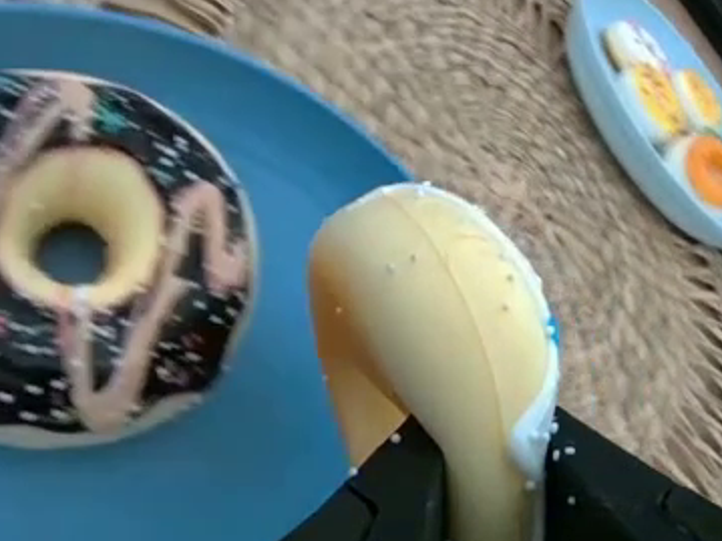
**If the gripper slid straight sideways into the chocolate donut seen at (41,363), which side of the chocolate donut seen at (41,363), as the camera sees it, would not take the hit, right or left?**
left

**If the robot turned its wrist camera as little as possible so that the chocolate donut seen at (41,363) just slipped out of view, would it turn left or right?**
right

